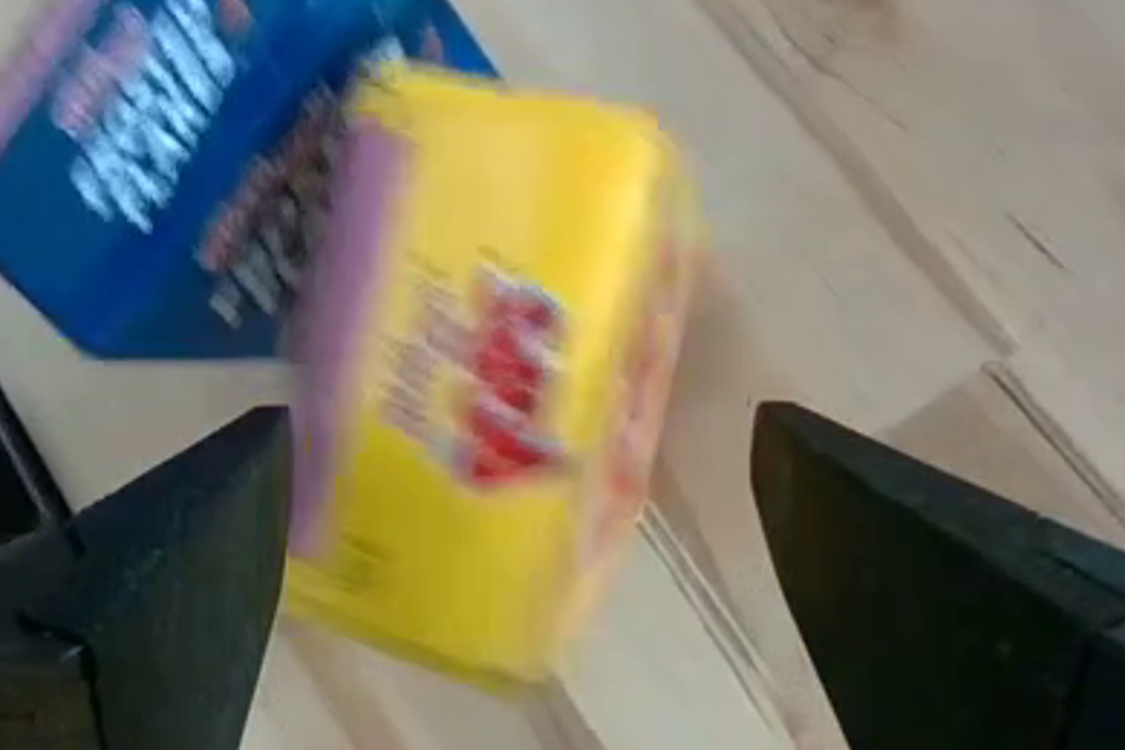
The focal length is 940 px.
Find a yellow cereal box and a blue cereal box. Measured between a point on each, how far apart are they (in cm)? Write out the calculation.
Yellow cereal box: at (500, 281), depth ≈ 10.9 cm
Blue cereal box: at (128, 183), depth ≈ 12.5 cm
Gap across the image ≈ 5.1 cm
Depth gap = 12.5 - 10.9 = 1.6 cm
Distance = sqrt(gap across the image^2 + depth gap^2) = sqrt(5.1^2 + 1.6^2) = 5.3 cm
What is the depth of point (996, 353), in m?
0.209
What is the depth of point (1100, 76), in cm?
20.7
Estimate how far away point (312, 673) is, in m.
0.245
